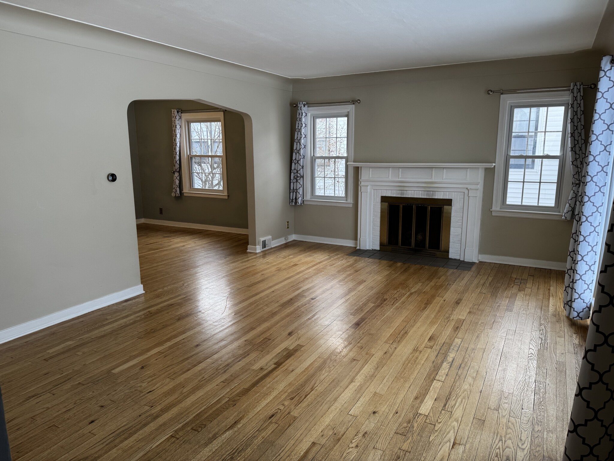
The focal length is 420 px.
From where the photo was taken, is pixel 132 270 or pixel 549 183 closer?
pixel 132 270

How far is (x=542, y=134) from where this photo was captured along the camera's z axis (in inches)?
204

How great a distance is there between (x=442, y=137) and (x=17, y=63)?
15.8 feet

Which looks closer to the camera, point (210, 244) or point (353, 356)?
point (353, 356)

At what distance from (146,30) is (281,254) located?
3.43 m

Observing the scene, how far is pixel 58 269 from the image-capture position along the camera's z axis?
3.70m

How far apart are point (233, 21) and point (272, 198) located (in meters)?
3.32

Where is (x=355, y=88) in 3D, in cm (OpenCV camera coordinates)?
(72, -211, 620)

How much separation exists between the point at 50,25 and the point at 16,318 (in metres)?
2.44

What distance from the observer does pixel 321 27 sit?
12.1 feet

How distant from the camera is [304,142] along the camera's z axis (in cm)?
659

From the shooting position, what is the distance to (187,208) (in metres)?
8.27

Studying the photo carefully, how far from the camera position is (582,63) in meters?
4.79

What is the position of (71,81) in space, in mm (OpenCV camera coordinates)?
(-2081, -1316, 3668)

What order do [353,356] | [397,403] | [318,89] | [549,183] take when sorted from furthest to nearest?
[318,89], [549,183], [353,356], [397,403]

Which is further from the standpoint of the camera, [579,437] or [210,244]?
[210,244]

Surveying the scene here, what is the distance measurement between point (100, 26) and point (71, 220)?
1.72 metres

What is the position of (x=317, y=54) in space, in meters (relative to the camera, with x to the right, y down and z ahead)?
(0.12, -1.98, 4.68)

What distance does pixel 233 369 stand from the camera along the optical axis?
2.91m

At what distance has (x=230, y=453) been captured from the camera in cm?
209

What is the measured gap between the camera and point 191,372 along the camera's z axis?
2.87m

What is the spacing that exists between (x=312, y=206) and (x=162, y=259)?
2498 mm

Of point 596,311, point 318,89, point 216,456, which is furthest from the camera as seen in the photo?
point 318,89
